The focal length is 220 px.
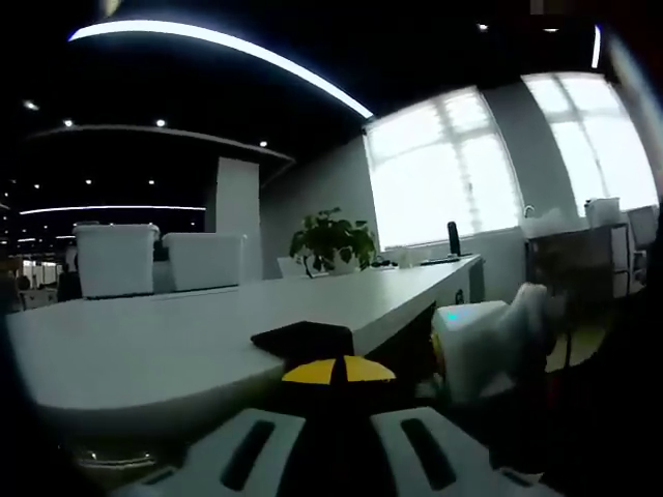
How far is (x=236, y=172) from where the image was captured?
2995 millimetres

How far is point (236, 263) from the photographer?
3.062 ft

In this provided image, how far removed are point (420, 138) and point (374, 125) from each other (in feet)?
2.380

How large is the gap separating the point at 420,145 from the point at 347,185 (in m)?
1.175

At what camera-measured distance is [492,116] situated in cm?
165.8

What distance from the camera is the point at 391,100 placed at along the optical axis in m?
2.469

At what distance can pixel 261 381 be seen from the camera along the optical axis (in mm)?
88

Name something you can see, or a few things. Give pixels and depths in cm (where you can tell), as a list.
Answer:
- white desk (155, 343)
- black fixture (304, 335): 13.0 cm
- potted plant (332, 240): 101.1 cm

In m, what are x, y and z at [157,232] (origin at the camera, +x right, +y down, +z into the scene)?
(-0.763, -0.084, 0.685)

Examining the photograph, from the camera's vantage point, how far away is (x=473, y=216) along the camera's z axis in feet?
6.460

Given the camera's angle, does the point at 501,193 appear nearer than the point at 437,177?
Yes

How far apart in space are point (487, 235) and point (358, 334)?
7.416 ft

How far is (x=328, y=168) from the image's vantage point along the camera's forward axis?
3.225 metres

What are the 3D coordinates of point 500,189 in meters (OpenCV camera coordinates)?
(1.695, -0.652, 1.748)

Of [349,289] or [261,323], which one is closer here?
[261,323]

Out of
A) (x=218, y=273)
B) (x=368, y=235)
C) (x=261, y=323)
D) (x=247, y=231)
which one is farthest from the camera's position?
(x=247, y=231)

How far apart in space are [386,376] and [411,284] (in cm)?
28.8

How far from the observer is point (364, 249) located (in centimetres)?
101.7
